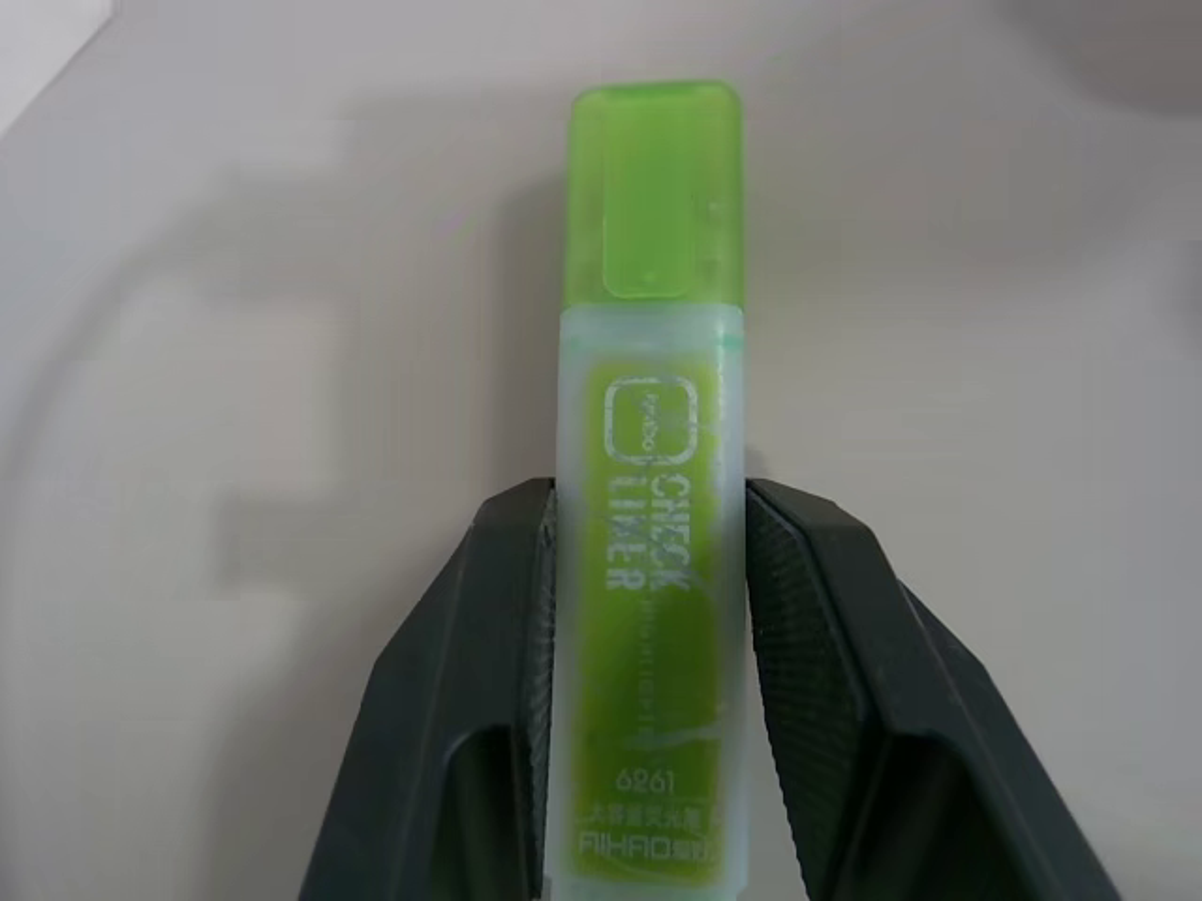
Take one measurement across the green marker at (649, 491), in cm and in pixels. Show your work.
Physical size ≈ 2.2 cm
Edges: (558, 491), (742, 491)
Apparent size = 742 - 558 = 184 px
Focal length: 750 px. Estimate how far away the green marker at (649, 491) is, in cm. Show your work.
Depth = focal length · physical size / apparent size = 750 · 2.2 / 184 = 9.0 cm
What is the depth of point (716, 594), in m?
0.087
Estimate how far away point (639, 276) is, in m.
0.094
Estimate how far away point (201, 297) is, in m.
0.123
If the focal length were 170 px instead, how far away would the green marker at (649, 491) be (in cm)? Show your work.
Depth = focal length · physical size / apparent size = 170 · 2.2 / 184 = 2.0 cm
